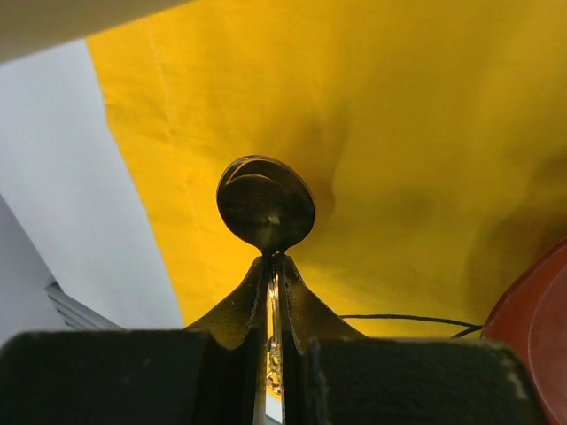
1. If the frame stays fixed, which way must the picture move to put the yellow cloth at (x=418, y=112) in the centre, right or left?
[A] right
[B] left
B
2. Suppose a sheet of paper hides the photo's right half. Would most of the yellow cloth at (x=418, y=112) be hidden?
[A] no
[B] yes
B
